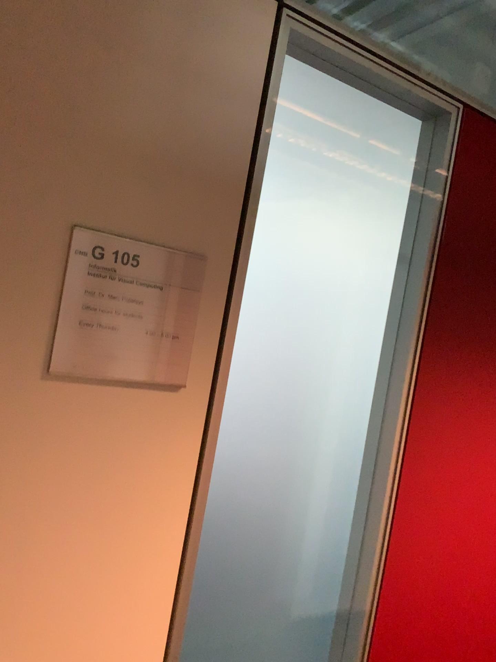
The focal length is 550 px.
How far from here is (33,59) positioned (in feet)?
2.43

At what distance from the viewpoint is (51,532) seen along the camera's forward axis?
2.65 feet

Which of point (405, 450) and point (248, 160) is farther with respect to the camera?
point (405, 450)

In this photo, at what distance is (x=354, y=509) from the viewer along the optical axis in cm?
122

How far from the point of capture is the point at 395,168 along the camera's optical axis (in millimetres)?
1234

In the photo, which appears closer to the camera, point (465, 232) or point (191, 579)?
point (191, 579)

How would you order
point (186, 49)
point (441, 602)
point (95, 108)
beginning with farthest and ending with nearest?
1. point (441, 602)
2. point (186, 49)
3. point (95, 108)

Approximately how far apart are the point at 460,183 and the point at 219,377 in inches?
27.7

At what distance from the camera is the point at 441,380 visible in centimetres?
124

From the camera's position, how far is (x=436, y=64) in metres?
3.27

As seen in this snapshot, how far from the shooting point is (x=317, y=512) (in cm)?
118

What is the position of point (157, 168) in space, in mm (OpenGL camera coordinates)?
(-136, 237, -841)

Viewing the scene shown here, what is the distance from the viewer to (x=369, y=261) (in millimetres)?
1228

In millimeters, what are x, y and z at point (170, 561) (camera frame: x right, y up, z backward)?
(-125, -387, -901)

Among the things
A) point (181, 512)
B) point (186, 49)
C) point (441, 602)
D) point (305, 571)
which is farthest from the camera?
point (441, 602)

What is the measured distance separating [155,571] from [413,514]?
615mm

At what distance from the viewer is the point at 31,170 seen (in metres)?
0.75

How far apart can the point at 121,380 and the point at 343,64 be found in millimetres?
704

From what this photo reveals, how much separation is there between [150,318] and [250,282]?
1.62 m

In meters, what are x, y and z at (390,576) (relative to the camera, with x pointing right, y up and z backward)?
(0.31, -0.55, -1.20)

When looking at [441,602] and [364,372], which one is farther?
[441,602]

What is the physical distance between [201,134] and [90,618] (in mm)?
768

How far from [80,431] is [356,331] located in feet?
2.11
